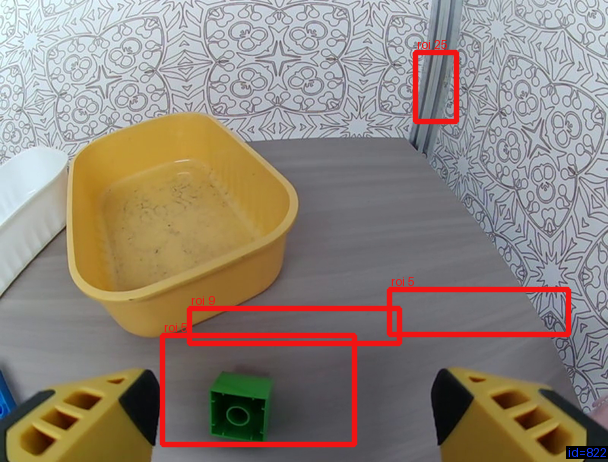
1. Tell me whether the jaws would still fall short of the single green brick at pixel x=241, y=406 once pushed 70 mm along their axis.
No.
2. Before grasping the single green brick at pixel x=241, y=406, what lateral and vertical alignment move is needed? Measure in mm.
The end effector points straight at the single green brick at pixel x=241, y=406 after shifting 34 mm left and 61 mm down.
